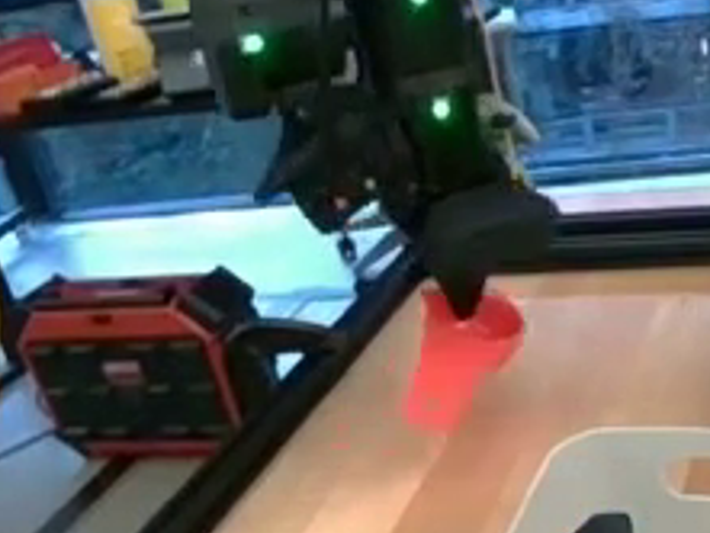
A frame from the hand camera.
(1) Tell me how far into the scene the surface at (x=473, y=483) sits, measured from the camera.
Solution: Approx. 55 centimeters
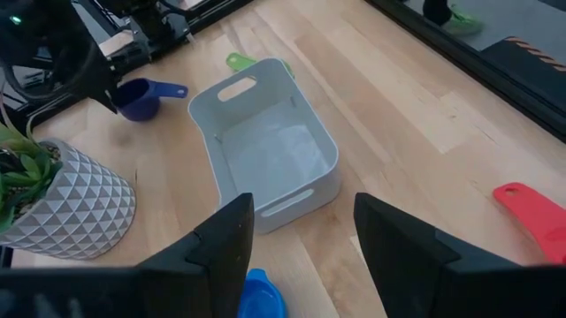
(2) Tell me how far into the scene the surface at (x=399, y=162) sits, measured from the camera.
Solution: Approx. 33 centimeters
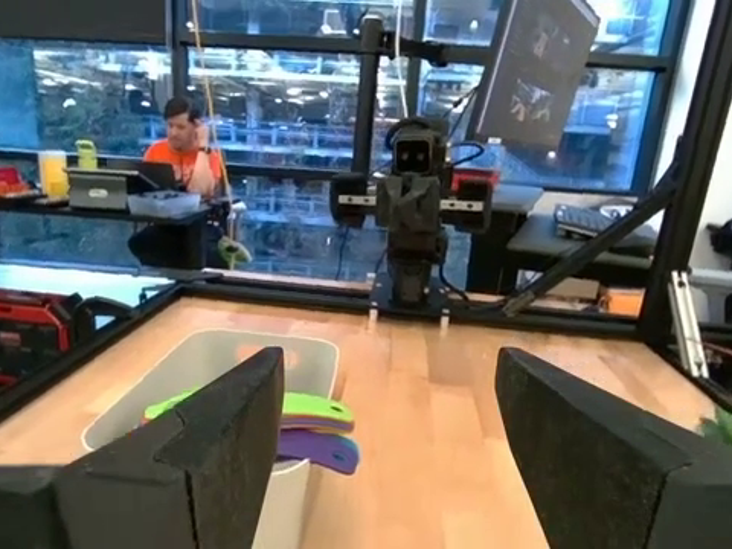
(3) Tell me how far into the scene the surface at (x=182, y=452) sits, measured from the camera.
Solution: Approx. 6 centimeters
